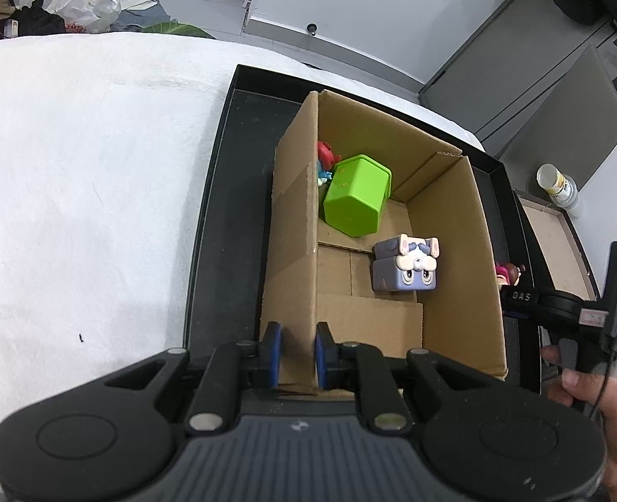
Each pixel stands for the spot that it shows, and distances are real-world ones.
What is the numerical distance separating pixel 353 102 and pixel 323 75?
7.99 inches

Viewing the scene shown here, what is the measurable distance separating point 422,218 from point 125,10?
1430mm

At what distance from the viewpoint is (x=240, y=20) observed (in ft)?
3.69

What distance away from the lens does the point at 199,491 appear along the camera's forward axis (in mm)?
37

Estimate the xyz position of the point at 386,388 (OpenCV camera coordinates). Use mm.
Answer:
(20, 34, 71)

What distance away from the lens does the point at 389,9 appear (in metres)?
1.01

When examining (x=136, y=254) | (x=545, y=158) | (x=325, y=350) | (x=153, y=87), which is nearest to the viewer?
(x=325, y=350)

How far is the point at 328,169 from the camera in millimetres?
252

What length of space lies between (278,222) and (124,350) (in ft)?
0.47

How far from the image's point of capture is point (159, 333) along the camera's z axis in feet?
0.66

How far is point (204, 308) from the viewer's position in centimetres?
21.8

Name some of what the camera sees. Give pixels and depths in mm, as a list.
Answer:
- black tray (222, 208): 252 mm
- white cloth (69, 183): 206 mm
- grey bunny cube toy (406, 266): 247 mm
- green plastic container (357, 194): 242 mm
- cardboard box (297, 243): 173 mm

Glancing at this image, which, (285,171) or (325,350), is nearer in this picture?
(325,350)

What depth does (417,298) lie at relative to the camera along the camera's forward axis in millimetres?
286

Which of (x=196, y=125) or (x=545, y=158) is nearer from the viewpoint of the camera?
(x=196, y=125)

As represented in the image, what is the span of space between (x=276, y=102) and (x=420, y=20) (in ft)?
4.00

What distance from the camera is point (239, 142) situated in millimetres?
286

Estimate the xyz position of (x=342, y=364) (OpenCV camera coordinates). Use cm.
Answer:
(1.2, 3.8, 10.2)
